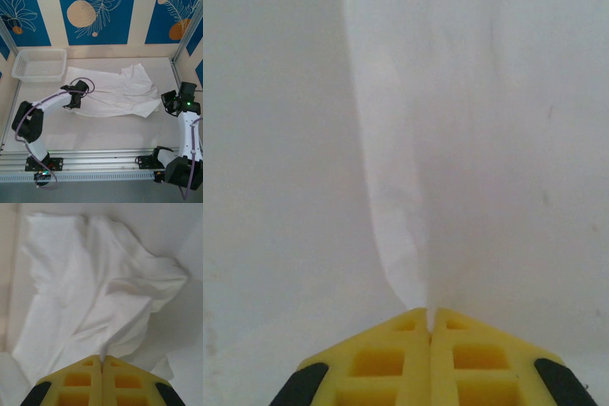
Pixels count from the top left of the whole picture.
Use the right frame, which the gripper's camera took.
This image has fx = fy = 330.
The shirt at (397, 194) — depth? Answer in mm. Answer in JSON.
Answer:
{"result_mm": 168}
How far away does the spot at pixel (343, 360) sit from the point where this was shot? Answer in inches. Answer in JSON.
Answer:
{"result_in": 2.6}
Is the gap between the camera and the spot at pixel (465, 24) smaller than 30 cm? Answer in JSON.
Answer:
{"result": true}
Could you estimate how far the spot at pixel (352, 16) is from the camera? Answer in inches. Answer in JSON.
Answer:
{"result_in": 6.8}
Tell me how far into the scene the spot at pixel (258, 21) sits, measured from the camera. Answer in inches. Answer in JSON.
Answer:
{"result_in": 7.7}
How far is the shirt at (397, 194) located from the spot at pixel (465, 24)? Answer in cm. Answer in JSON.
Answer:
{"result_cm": 8.6}
